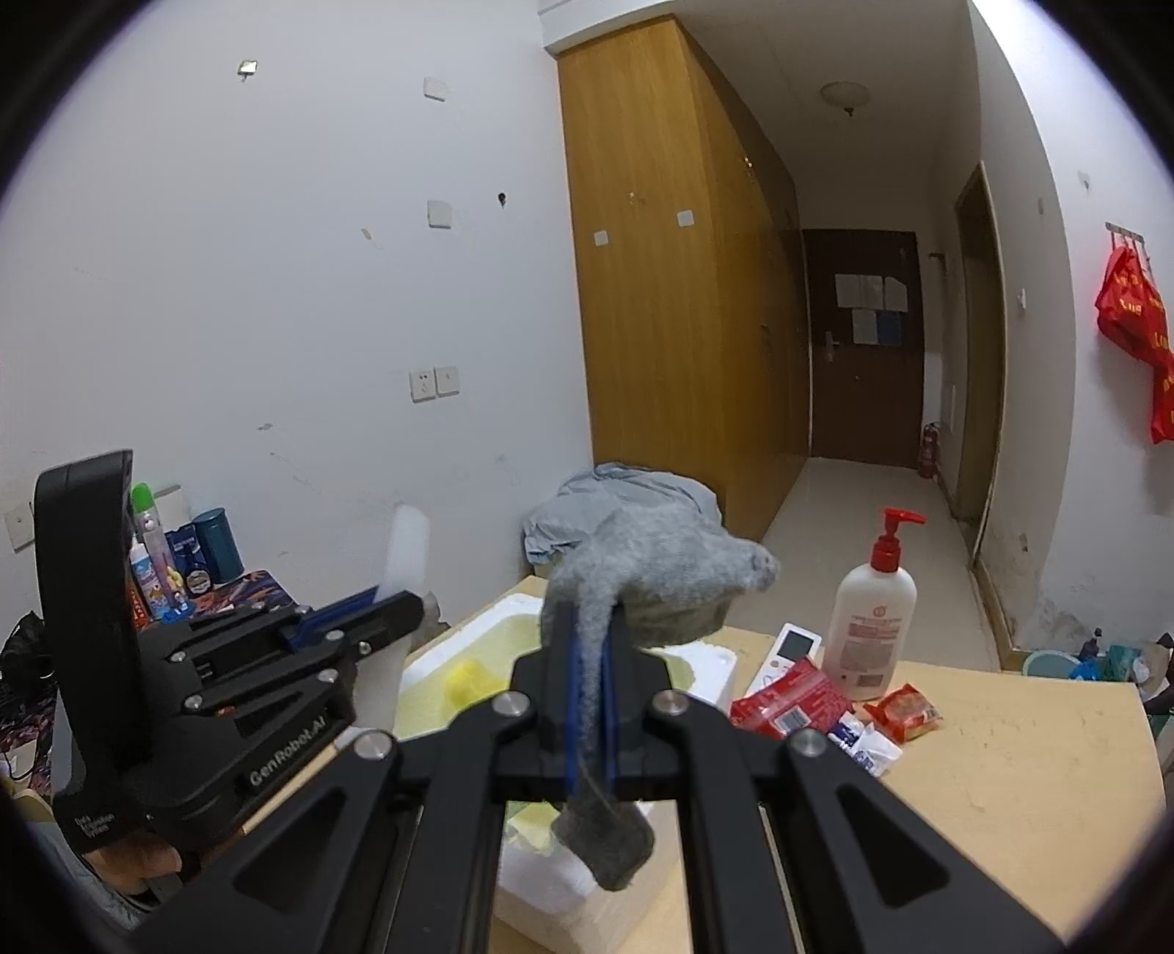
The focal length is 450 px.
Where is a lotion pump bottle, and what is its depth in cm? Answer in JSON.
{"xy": [878, 594], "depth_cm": 32.8}
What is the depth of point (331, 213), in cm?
85.0
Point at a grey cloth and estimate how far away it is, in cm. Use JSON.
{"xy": [593, 494], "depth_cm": 170.5}
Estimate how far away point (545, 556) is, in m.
1.532
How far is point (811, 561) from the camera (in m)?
2.074
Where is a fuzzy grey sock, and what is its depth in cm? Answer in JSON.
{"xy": [674, 571], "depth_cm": 13.1}
